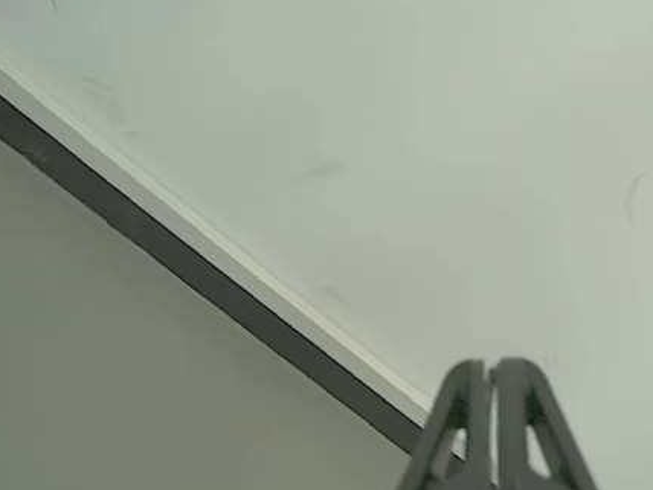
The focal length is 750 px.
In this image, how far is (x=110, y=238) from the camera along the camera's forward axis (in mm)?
753

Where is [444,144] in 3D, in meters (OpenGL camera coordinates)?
(0.098, 0.083, -0.616)

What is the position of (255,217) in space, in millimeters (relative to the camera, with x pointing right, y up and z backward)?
(-62, 24, -713)

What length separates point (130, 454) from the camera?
2.029ft

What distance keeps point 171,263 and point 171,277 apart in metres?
0.013

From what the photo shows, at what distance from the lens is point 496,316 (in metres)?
0.672

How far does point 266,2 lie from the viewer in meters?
0.619

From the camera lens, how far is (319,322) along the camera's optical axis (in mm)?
734

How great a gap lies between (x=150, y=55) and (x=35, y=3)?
10.5cm

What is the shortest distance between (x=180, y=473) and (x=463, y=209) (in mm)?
322

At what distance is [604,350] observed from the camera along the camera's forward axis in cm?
64.7

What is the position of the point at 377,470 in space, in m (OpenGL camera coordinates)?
(0.051, -0.227, -0.738)

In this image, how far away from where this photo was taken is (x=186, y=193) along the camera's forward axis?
727 mm

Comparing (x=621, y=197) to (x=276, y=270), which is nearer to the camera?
(x=621, y=197)

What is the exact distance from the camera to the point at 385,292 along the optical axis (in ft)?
2.303

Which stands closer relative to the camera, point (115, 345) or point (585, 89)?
point (585, 89)

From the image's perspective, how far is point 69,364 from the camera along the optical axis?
644 mm

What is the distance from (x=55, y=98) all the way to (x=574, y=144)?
1.503 feet

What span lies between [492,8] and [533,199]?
154 mm

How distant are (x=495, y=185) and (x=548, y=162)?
0.161 feet
